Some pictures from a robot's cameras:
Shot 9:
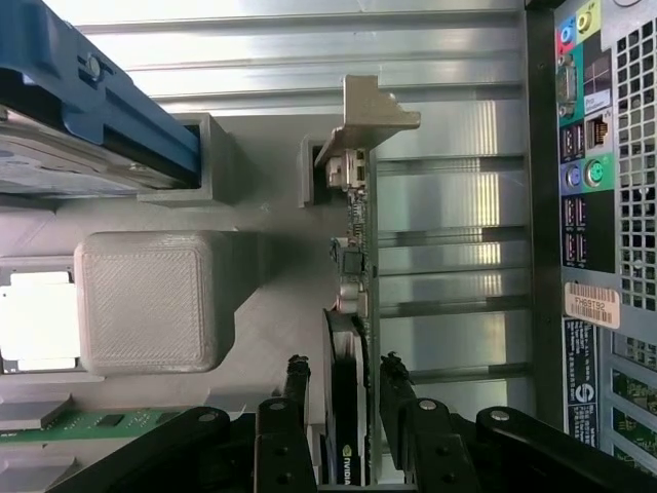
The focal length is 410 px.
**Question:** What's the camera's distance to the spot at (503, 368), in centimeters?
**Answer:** 22.9

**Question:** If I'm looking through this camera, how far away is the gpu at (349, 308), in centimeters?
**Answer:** 15.1

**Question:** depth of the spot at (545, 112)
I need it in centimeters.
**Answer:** 20.5

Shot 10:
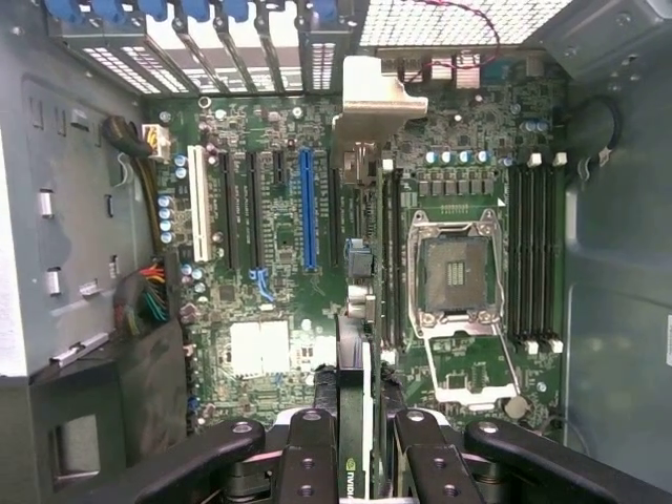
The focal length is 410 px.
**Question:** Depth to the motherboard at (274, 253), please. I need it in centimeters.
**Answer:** 32.5

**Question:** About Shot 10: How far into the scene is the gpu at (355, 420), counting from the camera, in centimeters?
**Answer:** 12.7

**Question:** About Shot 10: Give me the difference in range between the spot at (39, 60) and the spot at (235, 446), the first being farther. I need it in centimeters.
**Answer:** 10.7

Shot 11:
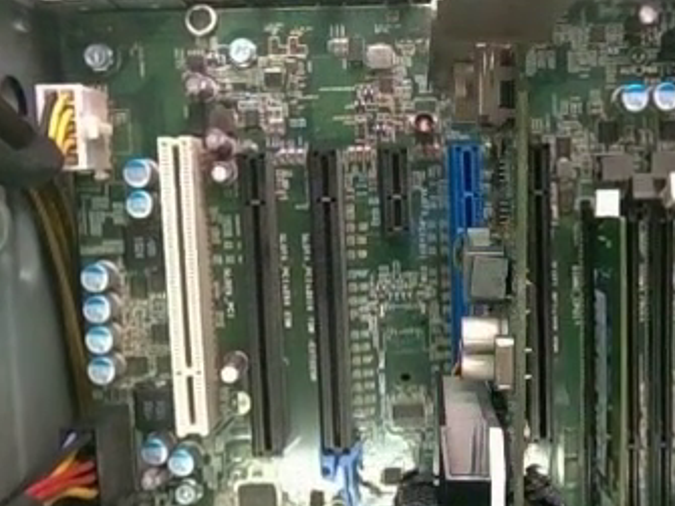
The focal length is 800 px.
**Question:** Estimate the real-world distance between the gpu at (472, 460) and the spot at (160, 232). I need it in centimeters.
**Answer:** 13.7

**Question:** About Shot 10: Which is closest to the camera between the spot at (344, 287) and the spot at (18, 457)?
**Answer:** spot at (18, 457)

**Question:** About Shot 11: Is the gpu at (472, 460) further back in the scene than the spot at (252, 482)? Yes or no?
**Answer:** No

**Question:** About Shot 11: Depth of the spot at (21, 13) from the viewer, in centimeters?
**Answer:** 23.2

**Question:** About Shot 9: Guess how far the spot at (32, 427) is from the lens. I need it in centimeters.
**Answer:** 19.4

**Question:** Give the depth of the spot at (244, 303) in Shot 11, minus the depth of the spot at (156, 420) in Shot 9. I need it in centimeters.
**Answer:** 3.7

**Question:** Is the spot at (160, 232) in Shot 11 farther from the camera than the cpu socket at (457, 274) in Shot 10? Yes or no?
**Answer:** No

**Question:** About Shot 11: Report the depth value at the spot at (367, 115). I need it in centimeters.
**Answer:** 23.6

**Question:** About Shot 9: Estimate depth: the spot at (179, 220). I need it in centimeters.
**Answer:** 21.5

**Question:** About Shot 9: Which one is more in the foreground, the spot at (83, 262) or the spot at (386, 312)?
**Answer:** spot at (83, 262)

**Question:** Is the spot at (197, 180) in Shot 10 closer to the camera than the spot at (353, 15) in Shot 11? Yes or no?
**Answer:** No

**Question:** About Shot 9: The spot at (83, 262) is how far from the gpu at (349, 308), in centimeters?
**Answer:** 9.4

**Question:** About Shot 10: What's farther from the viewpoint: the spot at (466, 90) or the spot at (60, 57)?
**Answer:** spot at (466, 90)

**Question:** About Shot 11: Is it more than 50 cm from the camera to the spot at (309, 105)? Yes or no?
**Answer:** No

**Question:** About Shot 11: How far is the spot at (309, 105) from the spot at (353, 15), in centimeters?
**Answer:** 3.0

